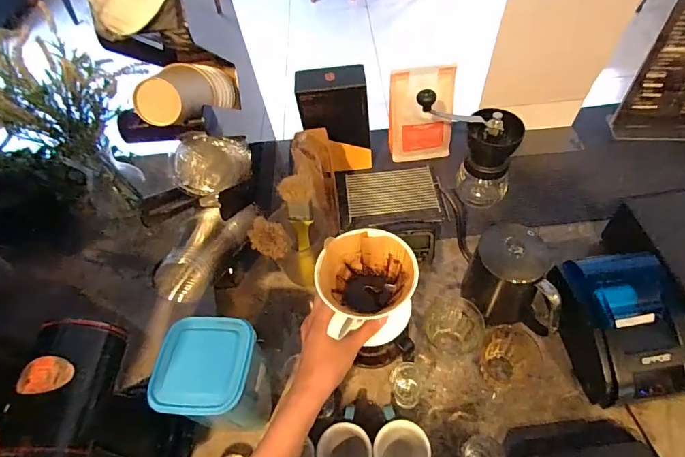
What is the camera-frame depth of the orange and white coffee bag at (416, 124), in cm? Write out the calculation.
Edge pixels: (423, 67), (420, 160)
Actual size parallel to the image plane ≈ 17.5 cm
Apparent size = sqrt((423 - 420)^2 + (160 - 67)^2) = 93 px
Focal length ≈ 400 px
Distance from the camera = focal length * actual size / apparent size = 400 * 17.5 / 93 = 75.3 cm
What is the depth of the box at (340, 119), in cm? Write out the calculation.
Edge pixels: (295, 72), (370, 166)
Actual size parallel to the image plane ≈ 22.0 cm
Apparent size = sqrt((370 - 295)^2 + (166 - 72)^2) = 120 px
Distance from the camera = focal length * actual size / apparent size = 400 * 22.0 / 120 = 73.3 cm
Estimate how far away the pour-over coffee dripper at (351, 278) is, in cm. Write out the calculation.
Edge pixels: (366, 228), (366, 347)
Actual size parallel to the image plane ≈ 14.3 cm
Apparent size = 347 - 228 = 119 px
Distance from the camera = focal length * actual size / apparent size = 400 * 14.3 / 119 = 48.1 cm
